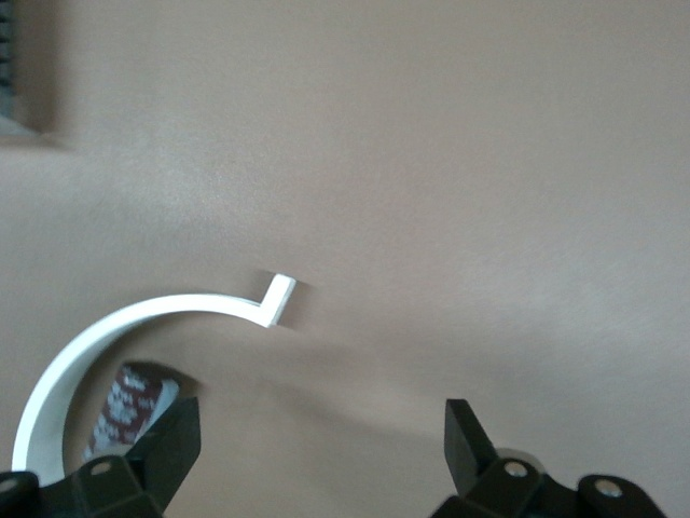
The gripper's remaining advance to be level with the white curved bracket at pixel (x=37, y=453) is 31 mm.
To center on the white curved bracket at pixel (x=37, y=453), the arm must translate left.
